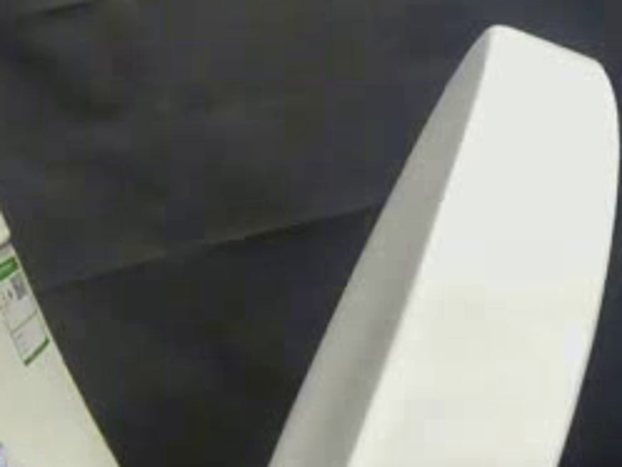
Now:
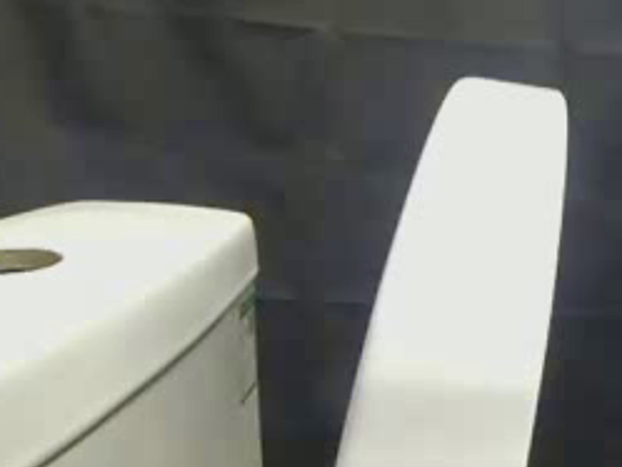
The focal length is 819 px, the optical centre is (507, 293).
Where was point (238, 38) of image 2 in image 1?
[39, 28]
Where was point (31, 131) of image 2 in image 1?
out of view
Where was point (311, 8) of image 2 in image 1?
out of view
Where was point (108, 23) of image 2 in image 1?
out of view
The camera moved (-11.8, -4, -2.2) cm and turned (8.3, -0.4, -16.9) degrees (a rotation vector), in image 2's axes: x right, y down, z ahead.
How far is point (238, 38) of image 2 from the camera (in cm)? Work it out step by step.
In image 1: (39, 28)
Lens distortion: too large to triangulate
Estimated depth ≈ 88.9 cm
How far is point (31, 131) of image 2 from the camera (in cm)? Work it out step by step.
In image 1: out of view, so can't triangulate
Estimated depth ≈ 83.0 cm
